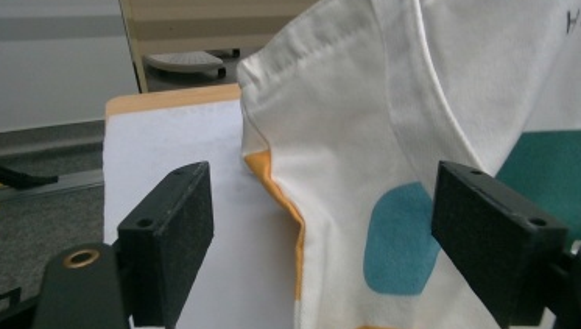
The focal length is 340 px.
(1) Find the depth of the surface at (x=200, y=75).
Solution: The depth is 195.0 cm.
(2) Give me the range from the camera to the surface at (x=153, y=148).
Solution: That's 37.1 cm.
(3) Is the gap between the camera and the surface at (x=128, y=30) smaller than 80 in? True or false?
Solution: true
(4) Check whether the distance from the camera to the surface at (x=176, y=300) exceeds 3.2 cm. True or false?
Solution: true
